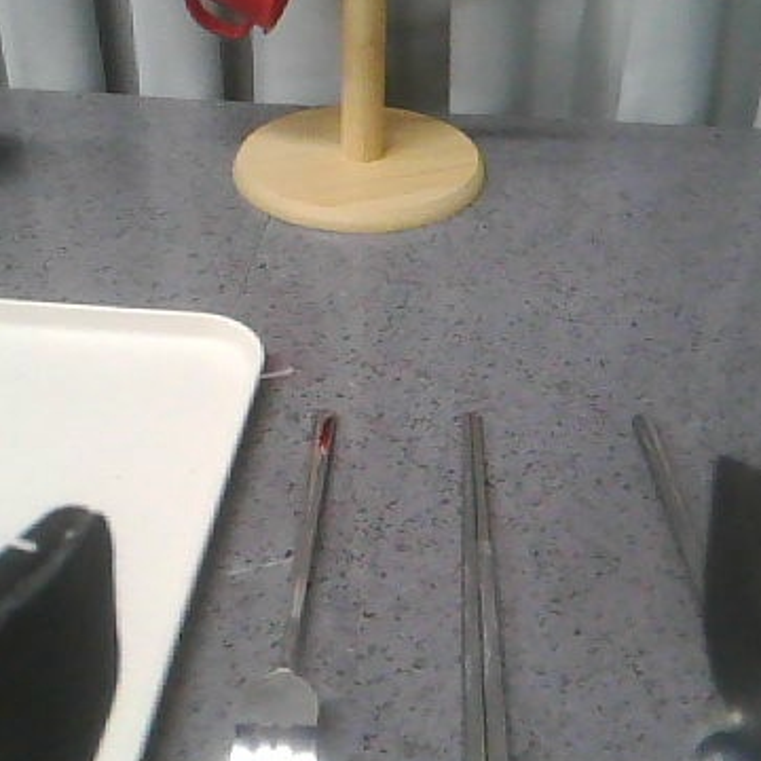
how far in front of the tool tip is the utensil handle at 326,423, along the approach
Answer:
283 millimeters.
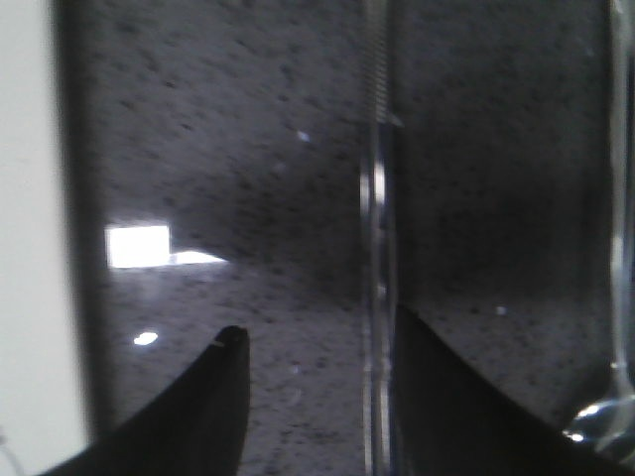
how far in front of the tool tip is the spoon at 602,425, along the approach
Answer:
45 millimeters.
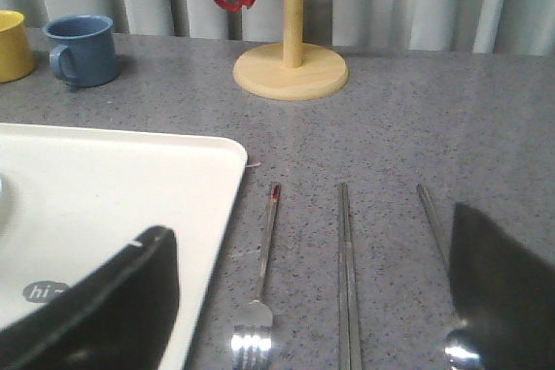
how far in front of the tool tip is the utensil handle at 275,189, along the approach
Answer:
282 millimeters.
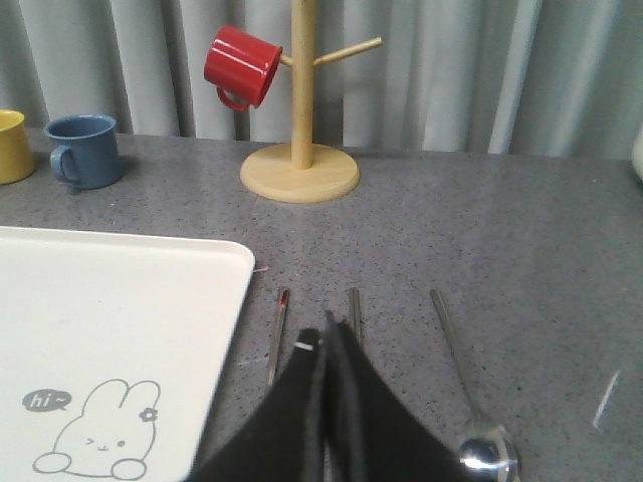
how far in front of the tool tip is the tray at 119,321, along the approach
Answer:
244 millimeters.
